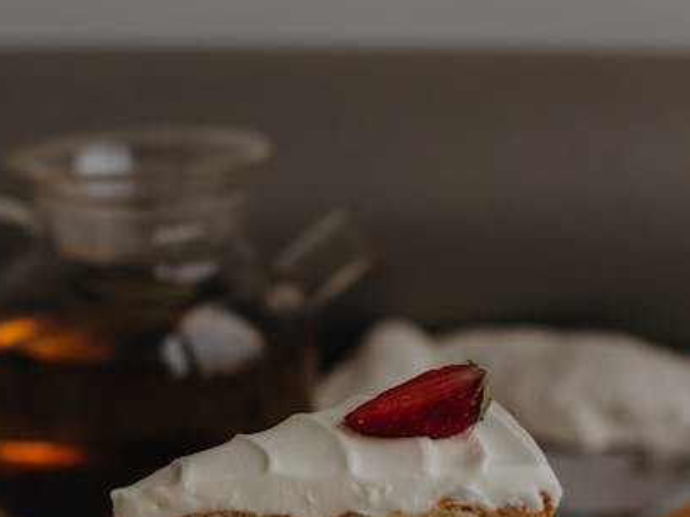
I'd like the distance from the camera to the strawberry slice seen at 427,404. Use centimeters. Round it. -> Roughly 55 cm
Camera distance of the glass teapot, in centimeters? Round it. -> Roughly 67 cm
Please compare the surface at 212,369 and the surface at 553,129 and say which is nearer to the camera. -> The surface at 212,369
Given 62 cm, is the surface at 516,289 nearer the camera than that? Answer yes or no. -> No
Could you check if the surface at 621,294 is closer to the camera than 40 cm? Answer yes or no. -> No
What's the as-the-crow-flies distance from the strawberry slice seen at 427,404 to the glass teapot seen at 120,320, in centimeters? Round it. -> Roughly 15 cm
